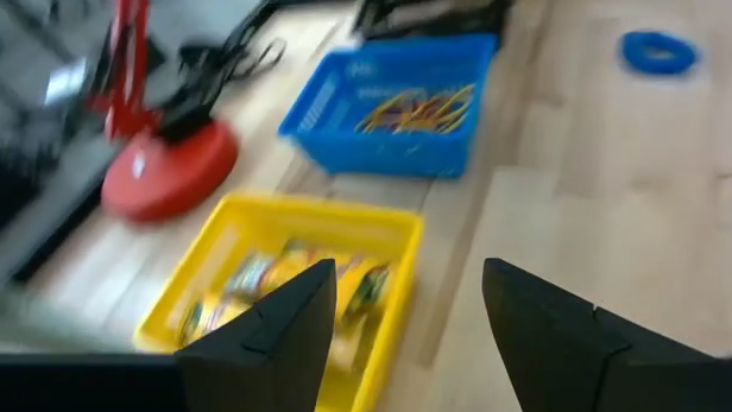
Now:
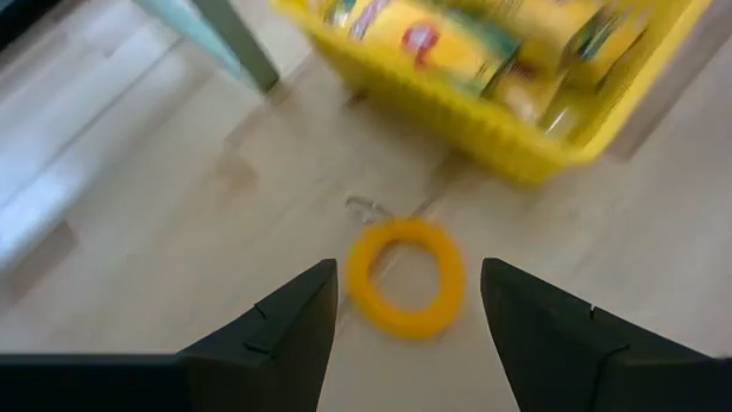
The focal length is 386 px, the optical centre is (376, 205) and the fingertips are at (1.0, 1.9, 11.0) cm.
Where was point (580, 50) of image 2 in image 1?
[366, 298]
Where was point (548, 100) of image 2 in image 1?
[356, 342]
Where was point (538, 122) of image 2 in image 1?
[354, 362]
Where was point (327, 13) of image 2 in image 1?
[181, 333]
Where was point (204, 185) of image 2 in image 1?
out of view
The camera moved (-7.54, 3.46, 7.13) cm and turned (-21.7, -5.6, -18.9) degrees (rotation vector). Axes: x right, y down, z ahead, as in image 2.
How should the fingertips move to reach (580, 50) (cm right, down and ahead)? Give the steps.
Same point in image 1: (366, 298)
Lens distortion: small
Corrected for the turn = (366, 298) rotated by (21.7, 5.6, 18.9) degrees = (398, 150)
Shift in x = 398 - 580 = -182 px
Pixels from centre = 398 - 376 = 22 px
Depth = (focal length × move right - pixels from centre × move ahead) / shift = (386 × (-7.54) - 22 × 7.13) / (-182) = (-2910.44 - 156.86) / (-182) = -3067.3 / (-182) = 16.9 cm
Right of the camera = (x - centre x) × depth / focal length = (580 - 376) × 16.9 / 386 = 8.9 cm
Down from the camera = (y - centre y) × depth / focal length = (50 - 205) × 16.9 / 386 = -6.8 cm
Offset = (right, down, depth) - fingertips = (8.9, -6.8, 16.9) - (1.0, 1.9, 11.0) = (7.9, -8.7, 5.9) cm
Between the fingers? no
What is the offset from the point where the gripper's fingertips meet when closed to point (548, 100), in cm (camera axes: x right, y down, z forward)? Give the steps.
Same point in image 1: (356, 342)
Lens distortion: small
Corrected for the turn = (356, 342) rotated by (21.7, 5.6, 18.9) degrees = (376, 186)
Shift in x = 376 - 548 = -172 px
Pixels from centre = 376 - 376 = 0 px
Depth = (focal length × move right - pixels from centre × move ahead) / shift = (386 × (-7.54) - 0 × 7.13) / (-172) = (-2910.44 - 0) / (-172) = -2910.44 / (-172) = 16.9 cm
Right of the camera = (x - centre x) × depth / focal length = (548 - 376) × 16.9 / 386 = 7.5 cm
Down from the camera = (y - centre y) × depth / focal length = (100 - 205) × 16.9 / 386 = -4.6 cm
Offset = (right, down, depth) - fingertips = (7.5, -4.6, 16.9) - (1.0, 1.9, 11.0) = (6.5, -6.5, 5.9) cm
Between the fingers? no
